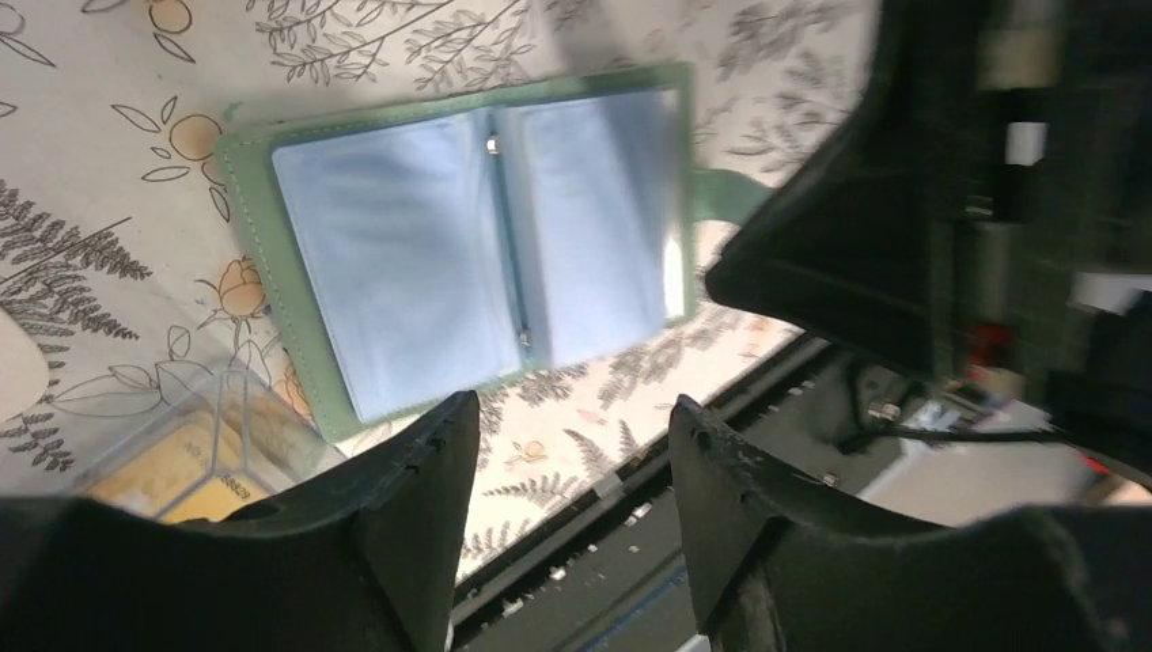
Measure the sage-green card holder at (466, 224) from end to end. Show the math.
Physical size ≈ 15.7 cm
Endpoints: (266, 292), (691, 158)
Size in pixels = √((691 - 266)² + (292 - 158)²) = 446 px
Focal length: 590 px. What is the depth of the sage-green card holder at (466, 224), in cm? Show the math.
Distance from the camera = focal length × physical size / size in pixels = 590 × 15.7 / 446 = 20.8 cm
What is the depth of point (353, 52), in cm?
16.7
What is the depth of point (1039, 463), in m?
0.51
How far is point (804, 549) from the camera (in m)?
0.06
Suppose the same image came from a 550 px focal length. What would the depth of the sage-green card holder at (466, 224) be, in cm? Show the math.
Distance from the camera = focal length × physical size / size in pixels = 550 × 15.7 / 446 = 19.4 cm
